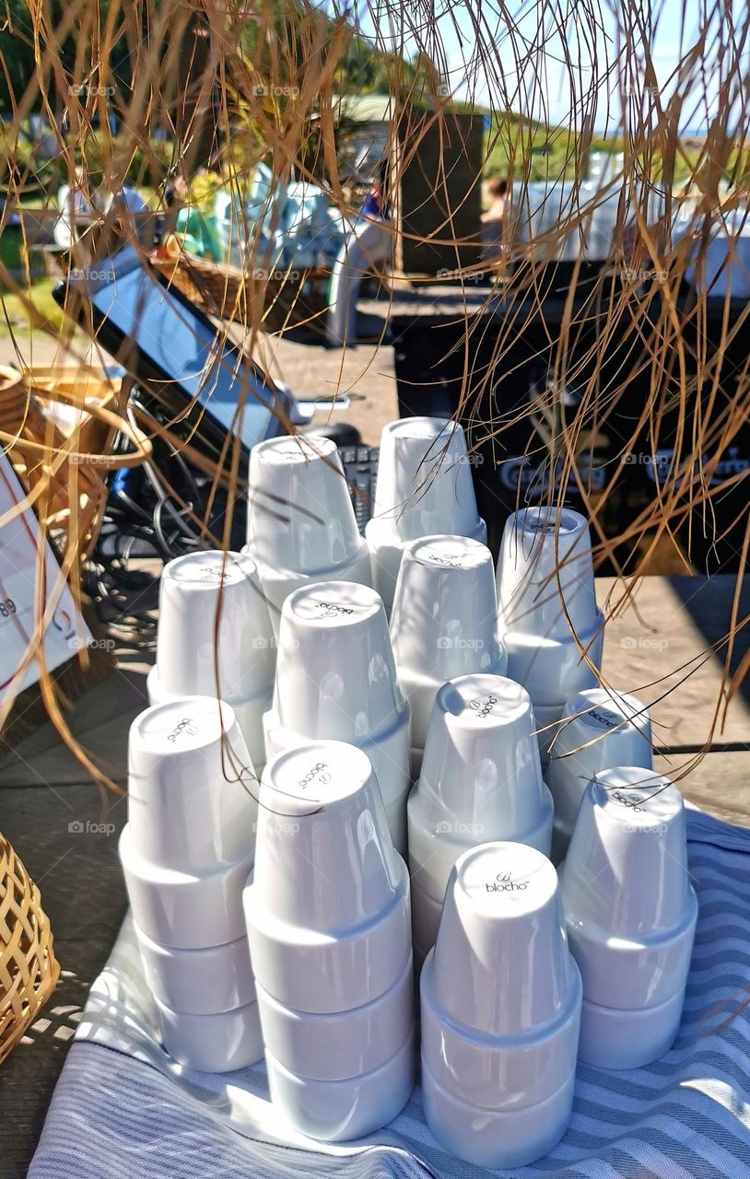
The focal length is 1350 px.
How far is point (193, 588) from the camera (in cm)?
76.1
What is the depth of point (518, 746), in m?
0.711
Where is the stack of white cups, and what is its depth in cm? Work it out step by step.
Pixel: (329, 943)
Endpoints: (315, 741), (344, 1138)
Apparent span = sqrt((344 - 315)^2 + (1138 - 741)^2) = 398 px
Physical span ≈ 20.0 cm
Distance = focal length * physical span / apparent span = 1350 * 20.0 / 398 = 67.8 cm
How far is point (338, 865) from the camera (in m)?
0.661
